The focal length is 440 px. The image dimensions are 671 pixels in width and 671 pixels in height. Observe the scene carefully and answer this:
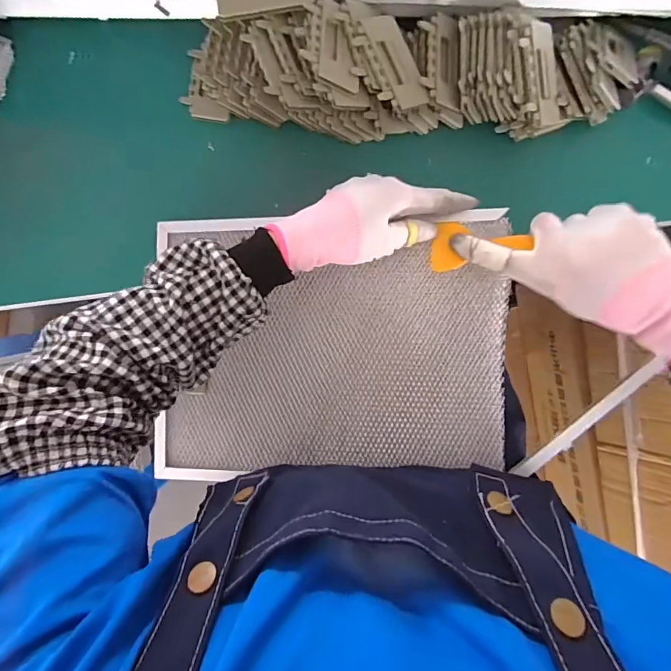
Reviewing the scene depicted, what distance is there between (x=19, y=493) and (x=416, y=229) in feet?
1.093

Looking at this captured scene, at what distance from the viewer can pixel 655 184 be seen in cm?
44.5

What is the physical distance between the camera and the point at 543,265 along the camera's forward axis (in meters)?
0.347

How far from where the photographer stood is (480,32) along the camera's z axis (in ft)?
1.253

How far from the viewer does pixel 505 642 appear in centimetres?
20.0

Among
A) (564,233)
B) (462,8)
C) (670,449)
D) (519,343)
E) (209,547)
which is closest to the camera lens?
(209,547)

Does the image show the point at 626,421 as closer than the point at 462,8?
No

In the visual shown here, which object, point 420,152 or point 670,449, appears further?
point 670,449

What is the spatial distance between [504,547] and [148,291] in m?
0.280

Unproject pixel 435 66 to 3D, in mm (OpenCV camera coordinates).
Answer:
(91, -247, 394)

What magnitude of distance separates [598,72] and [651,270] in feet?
0.638

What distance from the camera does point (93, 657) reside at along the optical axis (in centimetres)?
18.5

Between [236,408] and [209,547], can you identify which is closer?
[209,547]

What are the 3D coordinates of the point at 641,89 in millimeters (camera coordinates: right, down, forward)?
(287, -232, 408)

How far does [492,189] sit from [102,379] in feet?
1.345

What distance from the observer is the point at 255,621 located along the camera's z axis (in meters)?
0.199

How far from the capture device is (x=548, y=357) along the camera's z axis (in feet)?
2.577

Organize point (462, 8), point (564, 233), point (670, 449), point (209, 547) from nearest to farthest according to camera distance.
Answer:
1. point (209, 547)
2. point (564, 233)
3. point (462, 8)
4. point (670, 449)

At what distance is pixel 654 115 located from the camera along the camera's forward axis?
42.3 cm

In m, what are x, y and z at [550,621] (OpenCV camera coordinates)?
(0.100, 0.133, 0.208)

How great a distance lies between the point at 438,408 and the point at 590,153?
298 millimetres

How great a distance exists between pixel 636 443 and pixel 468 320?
0.353 m

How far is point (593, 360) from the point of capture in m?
0.637
